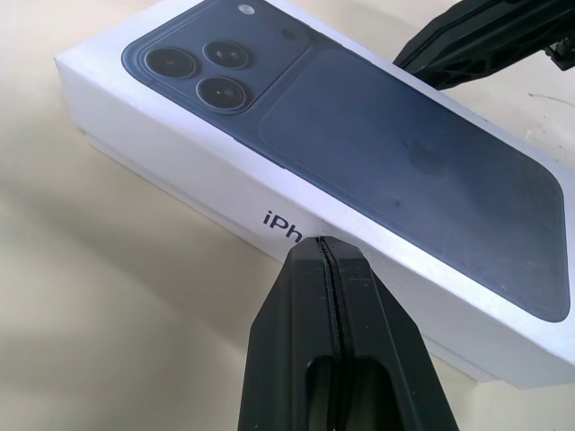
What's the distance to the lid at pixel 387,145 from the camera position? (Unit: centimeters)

11cm.

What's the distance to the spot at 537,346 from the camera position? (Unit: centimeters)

9cm.

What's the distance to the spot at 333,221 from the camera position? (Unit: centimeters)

9cm.

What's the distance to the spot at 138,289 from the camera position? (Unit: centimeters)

11cm.

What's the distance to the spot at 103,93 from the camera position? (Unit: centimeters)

10cm.

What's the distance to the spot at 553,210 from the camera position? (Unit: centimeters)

12cm.

